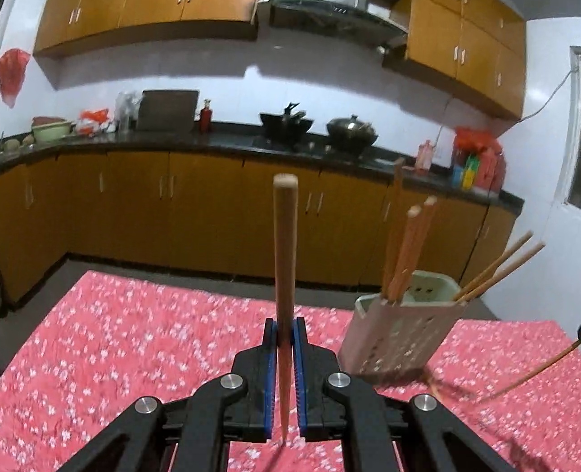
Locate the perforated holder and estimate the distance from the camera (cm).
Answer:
(403, 334), 28.2 cm

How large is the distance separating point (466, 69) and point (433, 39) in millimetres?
305

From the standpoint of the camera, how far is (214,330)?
1.209ft

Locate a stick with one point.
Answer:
(556,360)

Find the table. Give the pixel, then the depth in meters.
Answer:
(115, 352), 0.283 meters

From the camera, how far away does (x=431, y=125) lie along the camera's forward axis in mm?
1830

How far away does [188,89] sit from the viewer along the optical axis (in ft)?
5.295

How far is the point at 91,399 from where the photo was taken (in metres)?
0.209

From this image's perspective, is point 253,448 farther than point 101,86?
No

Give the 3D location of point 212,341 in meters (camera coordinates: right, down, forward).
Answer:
(-0.106, 0.142, 0.347)

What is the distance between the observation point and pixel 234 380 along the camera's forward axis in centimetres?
7.3

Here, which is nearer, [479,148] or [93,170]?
[93,170]

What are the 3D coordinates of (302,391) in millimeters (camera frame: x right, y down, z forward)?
(4, 45, 72)

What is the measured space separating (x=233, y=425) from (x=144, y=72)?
2.152 meters

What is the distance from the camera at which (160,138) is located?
1340 mm

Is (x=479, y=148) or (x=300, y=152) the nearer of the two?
(x=300, y=152)

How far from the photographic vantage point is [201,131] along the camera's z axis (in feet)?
5.491

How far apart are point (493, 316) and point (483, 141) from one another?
134.5 centimetres

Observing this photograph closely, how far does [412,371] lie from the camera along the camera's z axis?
13.00 inches

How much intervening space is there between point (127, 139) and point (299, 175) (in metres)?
0.977
